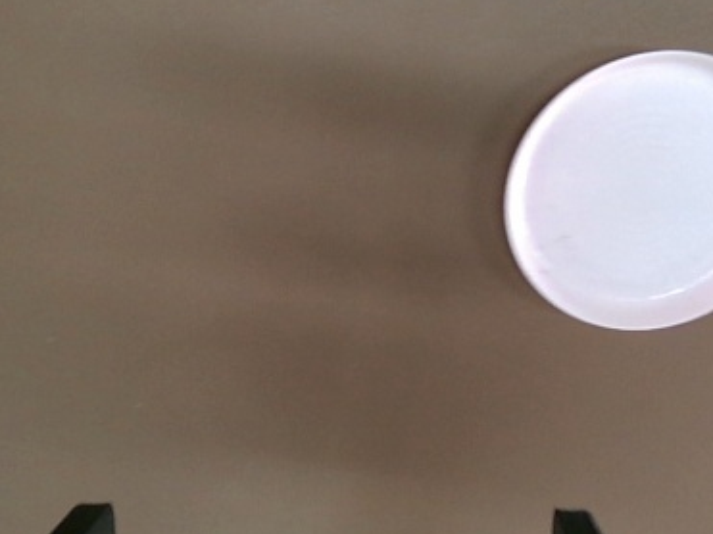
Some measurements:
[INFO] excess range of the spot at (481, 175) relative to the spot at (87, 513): 33.8 cm
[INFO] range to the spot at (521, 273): 50.7 cm
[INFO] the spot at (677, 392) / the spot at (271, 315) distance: 30.1 cm
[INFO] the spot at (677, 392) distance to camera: 53.7 cm
